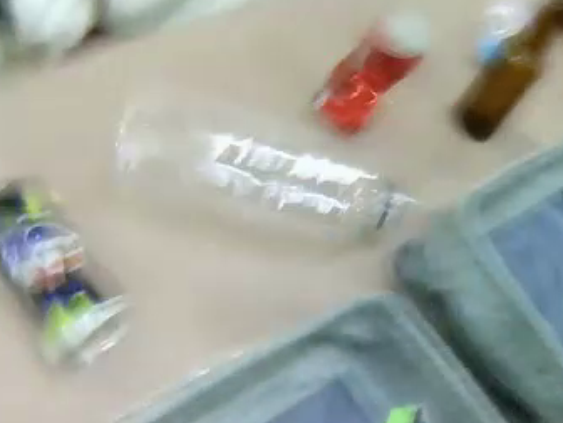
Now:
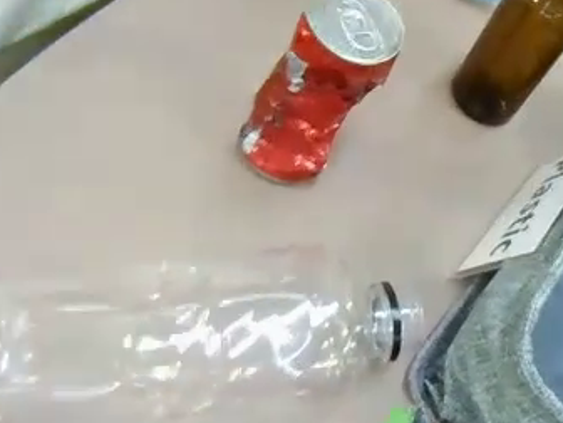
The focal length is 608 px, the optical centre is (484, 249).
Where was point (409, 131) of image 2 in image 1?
[421, 129]
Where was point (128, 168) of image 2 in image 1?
[241, 95]
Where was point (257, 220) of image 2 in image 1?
[314, 146]
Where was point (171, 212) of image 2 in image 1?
[263, 125]
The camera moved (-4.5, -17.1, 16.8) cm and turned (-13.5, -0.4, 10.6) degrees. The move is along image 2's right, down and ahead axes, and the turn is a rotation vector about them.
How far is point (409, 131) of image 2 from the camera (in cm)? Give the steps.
In image 1: (421, 129)
Lens distortion: small
Corrected for the turn = (421, 129) rotated by (13.5, 0.4, -10.6) degrees = (384, -14)
Shift in y = -14 - 131 = -145 px
Pixels from centre = -14 - 249 = -263 px
Depth = (focal length * move down - pixels from centre * move ahead) / shift = (608 * (-17.1) - (-263) * 16.8) / (-145) = (-10396.8 - (-4418.4)) / (-145) = -5978.4 / (-145) = 41.2 cm
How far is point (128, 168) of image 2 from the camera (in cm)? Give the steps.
In image 1: (241, 95)
Lens distortion: too large to triangulate
Estimated depth: about 31.9 cm
